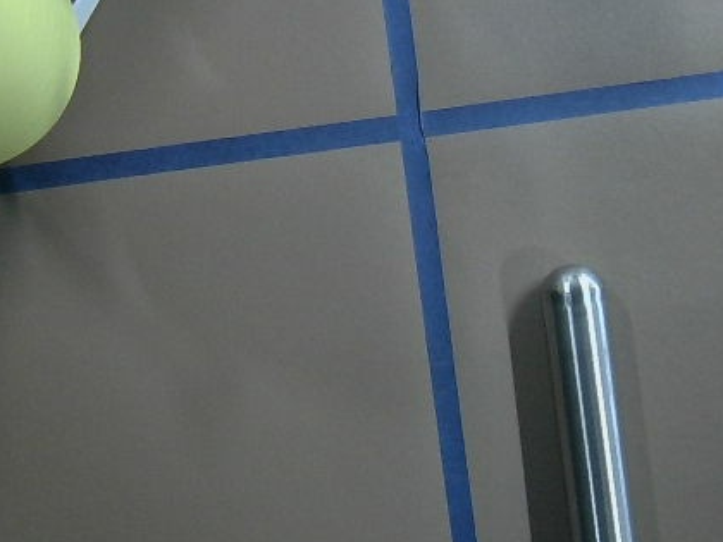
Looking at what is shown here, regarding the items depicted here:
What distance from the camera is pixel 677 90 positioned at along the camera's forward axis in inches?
11.78

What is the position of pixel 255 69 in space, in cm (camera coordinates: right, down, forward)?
(-4.0, -7.6, 30.3)

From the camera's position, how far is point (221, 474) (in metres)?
0.317

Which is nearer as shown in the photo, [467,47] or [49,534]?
[467,47]

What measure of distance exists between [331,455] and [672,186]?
16.7 cm

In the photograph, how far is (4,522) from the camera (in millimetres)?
321

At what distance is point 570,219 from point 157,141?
0.160 meters

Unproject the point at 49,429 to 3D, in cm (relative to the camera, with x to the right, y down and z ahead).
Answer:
(-12.3, 6.2, 31.7)

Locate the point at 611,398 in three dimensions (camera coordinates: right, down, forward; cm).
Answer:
(9.3, 4.7, 29.6)

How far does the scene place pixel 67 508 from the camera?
32.0 cm

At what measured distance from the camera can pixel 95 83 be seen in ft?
1.003

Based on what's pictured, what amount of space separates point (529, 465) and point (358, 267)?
0.103 metres

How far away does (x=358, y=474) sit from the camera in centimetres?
31.5

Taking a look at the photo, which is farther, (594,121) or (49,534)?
(49,534)

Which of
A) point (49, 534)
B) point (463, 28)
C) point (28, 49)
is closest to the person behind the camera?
point (28, 49)

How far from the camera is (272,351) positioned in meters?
0.312

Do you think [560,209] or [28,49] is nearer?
[28,49]

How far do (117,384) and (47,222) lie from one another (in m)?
0.068

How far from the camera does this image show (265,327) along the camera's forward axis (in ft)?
1.022

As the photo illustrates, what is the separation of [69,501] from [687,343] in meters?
0.250

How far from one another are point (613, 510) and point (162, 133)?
0.221 metres

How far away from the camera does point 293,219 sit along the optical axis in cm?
30.8

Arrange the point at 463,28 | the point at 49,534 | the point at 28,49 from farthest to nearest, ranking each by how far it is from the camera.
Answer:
the point at 49,534 → the point at 463,28 → the point at 28,49
